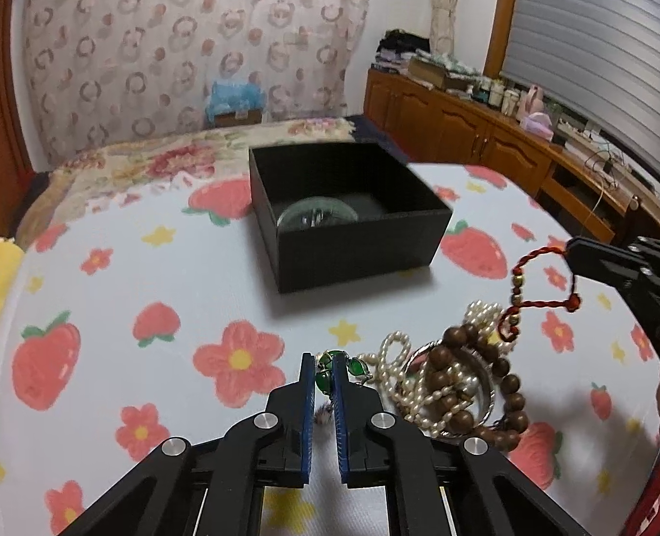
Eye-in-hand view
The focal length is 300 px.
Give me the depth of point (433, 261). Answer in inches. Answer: Approx. 10 in.
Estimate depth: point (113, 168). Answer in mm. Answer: Approx. 876 mm.
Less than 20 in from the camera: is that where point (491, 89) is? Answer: Nope.
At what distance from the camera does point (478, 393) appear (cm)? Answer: Approx. 16 cm.
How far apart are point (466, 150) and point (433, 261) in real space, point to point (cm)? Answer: Approx. 143 cm.
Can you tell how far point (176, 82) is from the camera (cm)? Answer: Approx. 143 cm.
